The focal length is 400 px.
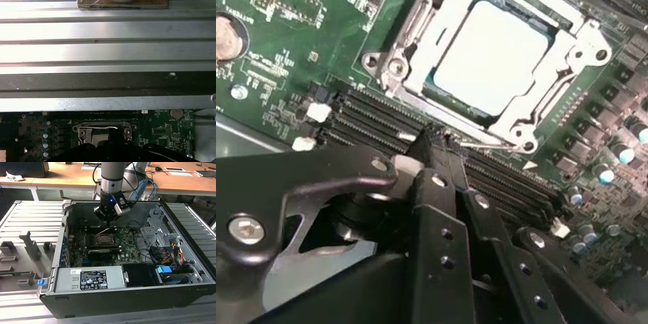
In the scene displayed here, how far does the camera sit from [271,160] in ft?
0.288

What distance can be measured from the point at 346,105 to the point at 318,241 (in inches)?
4.28

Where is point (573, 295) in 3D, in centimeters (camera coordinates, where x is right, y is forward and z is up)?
(3.6, 10.2, -3.4)

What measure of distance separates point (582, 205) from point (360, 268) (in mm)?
189

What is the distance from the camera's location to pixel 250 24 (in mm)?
180

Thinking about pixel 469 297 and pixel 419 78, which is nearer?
pixel 469 297

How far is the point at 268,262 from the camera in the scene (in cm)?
6.6

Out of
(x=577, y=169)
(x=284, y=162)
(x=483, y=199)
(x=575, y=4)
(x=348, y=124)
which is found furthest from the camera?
(x=577, y=169)

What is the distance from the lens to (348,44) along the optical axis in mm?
186

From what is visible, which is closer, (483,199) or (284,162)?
(284,162)

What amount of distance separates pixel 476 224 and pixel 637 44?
0.137 metres

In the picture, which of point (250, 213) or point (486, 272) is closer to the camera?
point (250, 213)

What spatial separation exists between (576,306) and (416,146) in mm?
82

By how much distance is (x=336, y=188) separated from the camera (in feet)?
0.309

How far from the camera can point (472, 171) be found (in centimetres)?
22.2

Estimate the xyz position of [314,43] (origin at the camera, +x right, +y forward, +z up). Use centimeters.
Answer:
(-5.6, 18.5, 5.6)

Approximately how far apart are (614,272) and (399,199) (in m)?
0.210

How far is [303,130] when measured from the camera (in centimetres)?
18.8

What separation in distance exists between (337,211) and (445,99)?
10.9cm

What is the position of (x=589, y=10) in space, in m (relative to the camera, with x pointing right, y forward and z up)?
(0.070, 0.183, 0.068)

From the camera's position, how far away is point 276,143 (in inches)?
8.19

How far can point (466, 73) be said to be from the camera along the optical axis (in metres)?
0.187

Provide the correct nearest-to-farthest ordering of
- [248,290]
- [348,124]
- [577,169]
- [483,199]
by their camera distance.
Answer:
[248,290] → [483,199] → [348,124] → [577,169]
